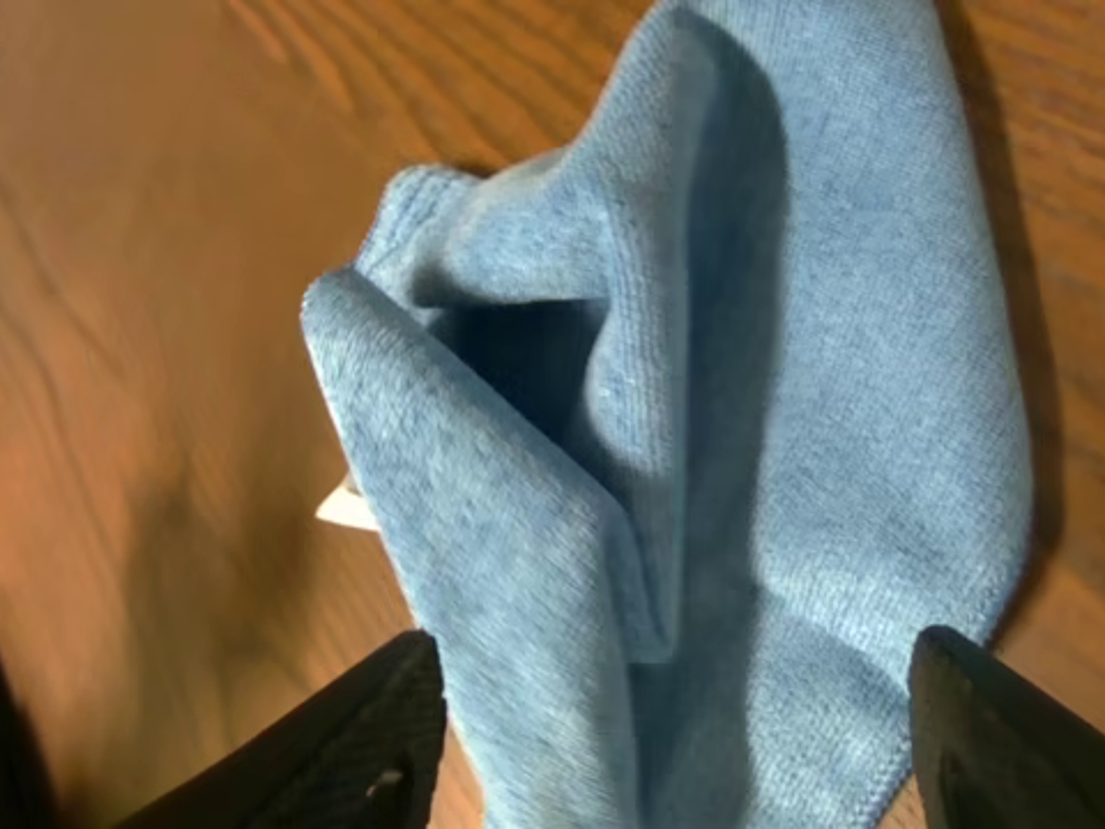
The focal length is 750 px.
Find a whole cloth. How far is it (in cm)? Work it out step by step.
Position in the image: (659, 335)
Opposite edges: (369, 503), (1011, 359)
Size in pixels = √((1011 − 369)² + (503 − 359)²) = 658 px
Physical size ≈ 15.5 cm
Depth = focal length × physical size / size in pixels = 750 × 15.5 / 658 = 17.7 cm
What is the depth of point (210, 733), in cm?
31.3
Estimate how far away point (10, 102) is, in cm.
51.0
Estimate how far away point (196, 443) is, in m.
0.340
